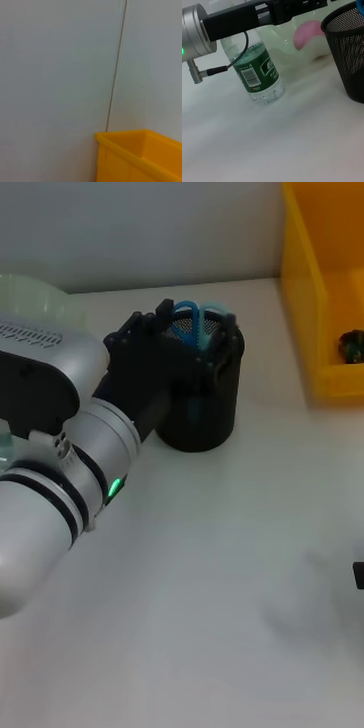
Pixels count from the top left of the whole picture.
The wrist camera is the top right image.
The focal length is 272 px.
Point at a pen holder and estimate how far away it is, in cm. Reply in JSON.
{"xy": [362, 60], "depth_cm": 31.0}
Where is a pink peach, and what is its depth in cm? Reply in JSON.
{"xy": [308, 37], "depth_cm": 47.0}
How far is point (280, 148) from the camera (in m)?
0.340
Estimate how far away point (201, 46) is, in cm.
29.8
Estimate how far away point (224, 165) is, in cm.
36.1
